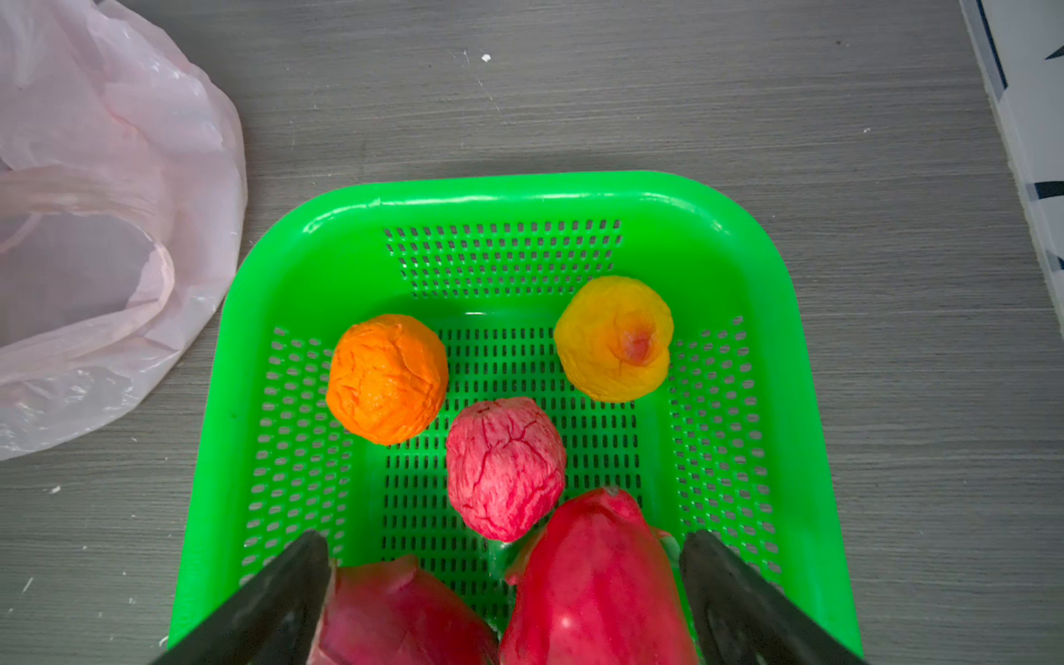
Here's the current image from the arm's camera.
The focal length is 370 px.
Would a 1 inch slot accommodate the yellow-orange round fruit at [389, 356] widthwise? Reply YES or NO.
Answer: NO
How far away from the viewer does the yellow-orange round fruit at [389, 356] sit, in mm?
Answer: about 202 millimeters
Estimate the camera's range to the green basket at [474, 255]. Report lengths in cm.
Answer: about 22 centimeters
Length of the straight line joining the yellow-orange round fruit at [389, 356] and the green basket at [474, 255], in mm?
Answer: about 72 millimeters
